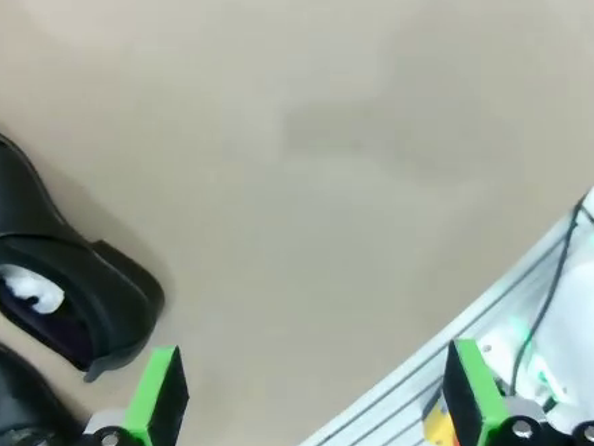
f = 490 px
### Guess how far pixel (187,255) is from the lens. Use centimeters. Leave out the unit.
37.1

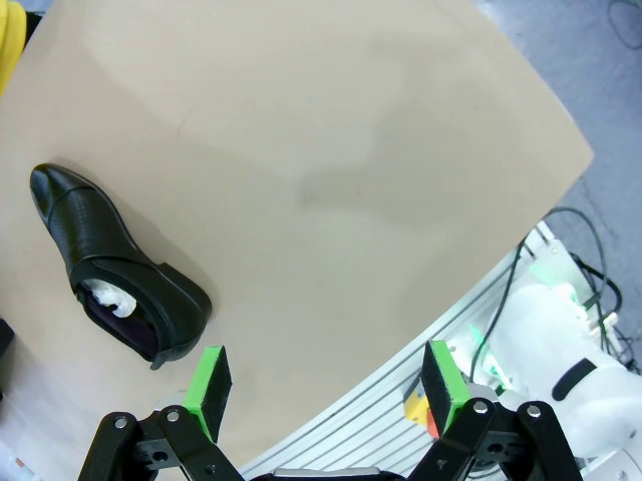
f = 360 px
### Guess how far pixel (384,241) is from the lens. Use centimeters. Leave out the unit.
34.4

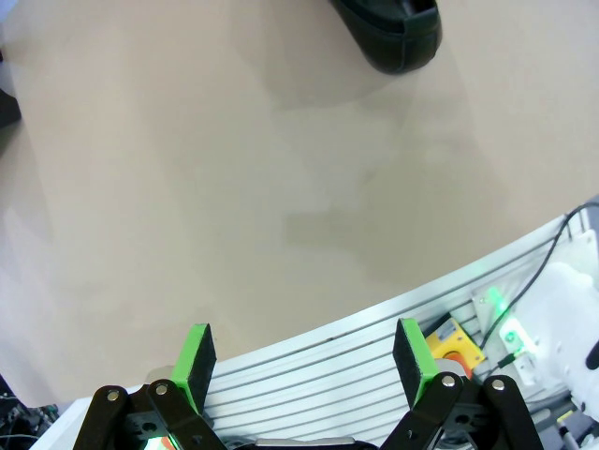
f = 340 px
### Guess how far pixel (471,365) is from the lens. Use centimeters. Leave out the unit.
41.1

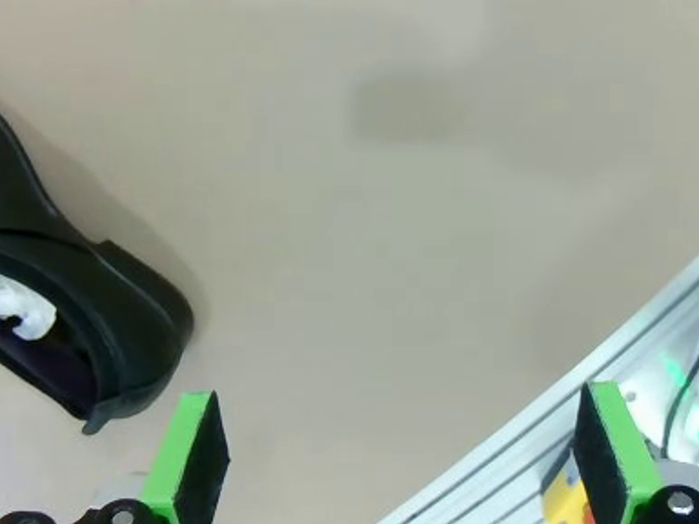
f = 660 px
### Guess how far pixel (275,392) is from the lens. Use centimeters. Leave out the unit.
39.7

